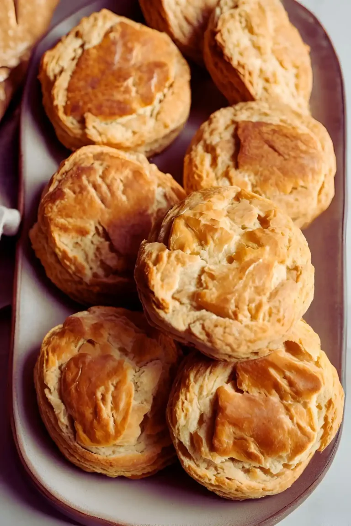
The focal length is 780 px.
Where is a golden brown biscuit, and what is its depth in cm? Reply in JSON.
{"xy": [226, 274], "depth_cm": 28.1}
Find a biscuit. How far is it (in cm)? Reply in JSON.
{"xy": [255, 416], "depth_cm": 30.2}
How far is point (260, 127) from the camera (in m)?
0.344
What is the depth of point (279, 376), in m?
0.306
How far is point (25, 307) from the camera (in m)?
0.344
